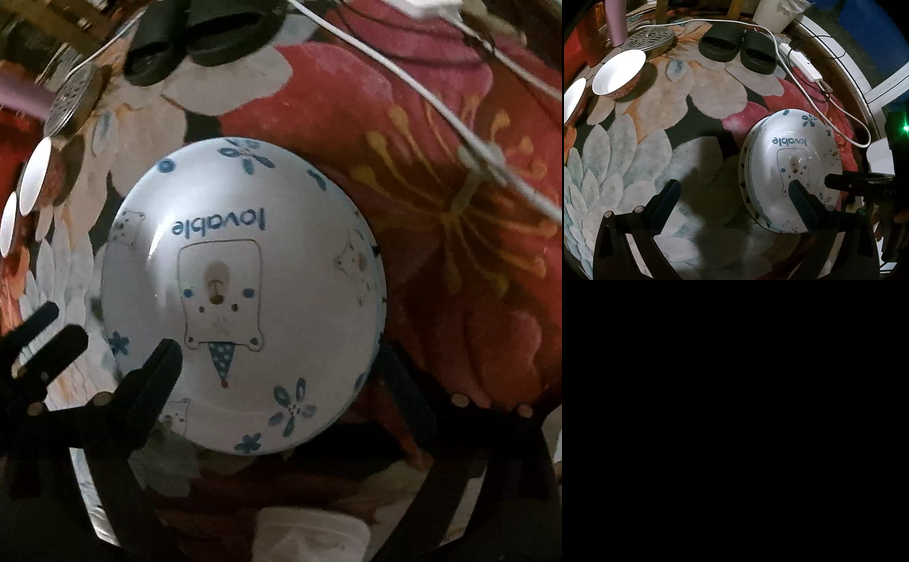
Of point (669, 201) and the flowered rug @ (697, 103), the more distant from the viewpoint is the flowered rug @ (697, 103).
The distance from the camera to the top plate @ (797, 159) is 0.197 meters.
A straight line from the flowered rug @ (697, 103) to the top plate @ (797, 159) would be 0.187 meters long.
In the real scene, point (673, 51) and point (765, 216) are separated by 0.364 meters, point to point.
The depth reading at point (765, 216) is 0.132 meters.
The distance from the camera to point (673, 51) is 0.231 meters.
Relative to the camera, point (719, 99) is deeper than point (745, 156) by 0.064 meters.
